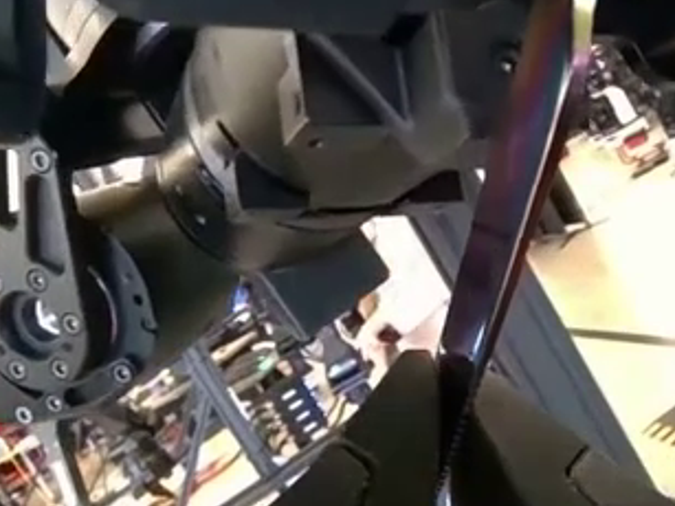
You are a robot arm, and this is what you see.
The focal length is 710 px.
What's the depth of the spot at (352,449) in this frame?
Approximately 7.3 centimetres.
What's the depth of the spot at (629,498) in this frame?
Approximately 6.1 centimetres.
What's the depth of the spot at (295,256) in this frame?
Approximately 20.6 centimetres.
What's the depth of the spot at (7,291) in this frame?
Approximately 20.4 centimetres.
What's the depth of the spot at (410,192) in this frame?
Approximately 16.3 centimetres.
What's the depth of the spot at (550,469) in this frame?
Approximately 6.7 centimetres.
